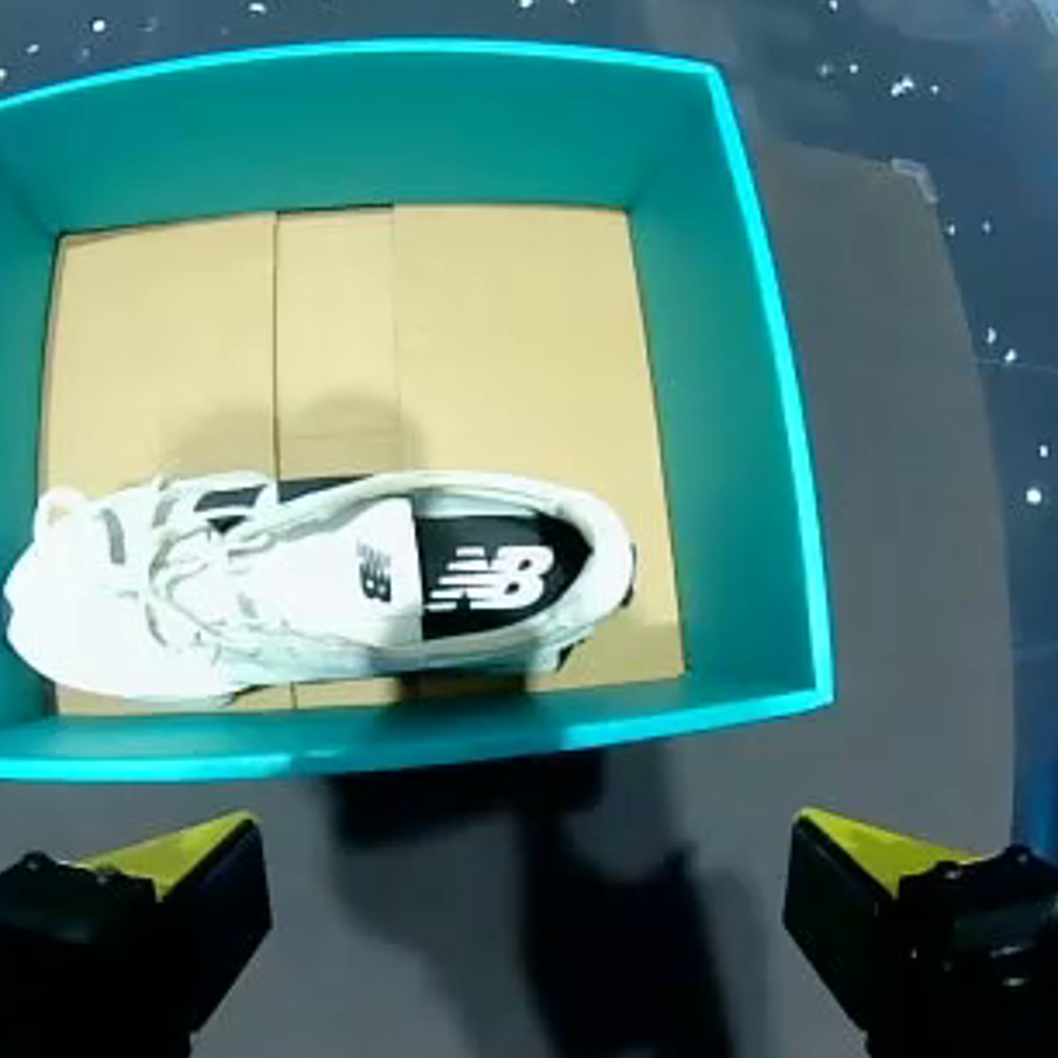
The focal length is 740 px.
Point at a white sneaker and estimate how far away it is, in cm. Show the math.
Pixel: (202, 589)
Endpoints: (310, 485), (327, 678)
Apparent size = √((327 − 310)² + (678 − 485)²) = 194 px
True size ≈ 7.5 cm
Distance = focal length × true size ÷ apparent size = 740 × 7.5 ÷ 194 = 28.6 cm
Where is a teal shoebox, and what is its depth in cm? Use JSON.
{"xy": [385, 122], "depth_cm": 31.0}
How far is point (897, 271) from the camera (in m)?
0.467
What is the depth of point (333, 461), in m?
0.374
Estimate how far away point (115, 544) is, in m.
0.284
